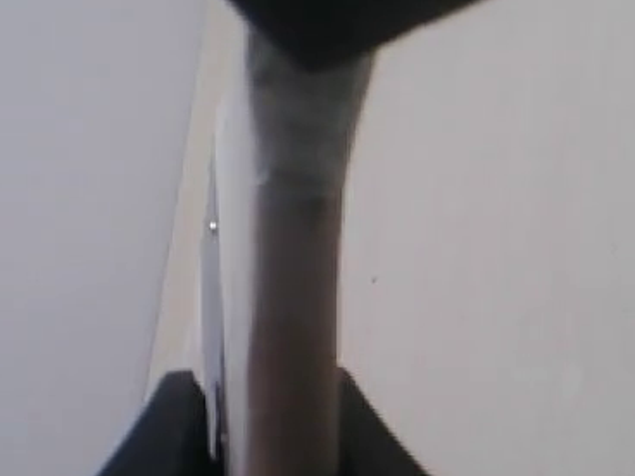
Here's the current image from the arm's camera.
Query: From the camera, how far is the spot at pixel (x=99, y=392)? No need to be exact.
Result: 24 in from the camera.
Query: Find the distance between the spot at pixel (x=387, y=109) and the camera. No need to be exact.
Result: Looks like 18 in.
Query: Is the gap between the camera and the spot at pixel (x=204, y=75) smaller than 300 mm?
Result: no
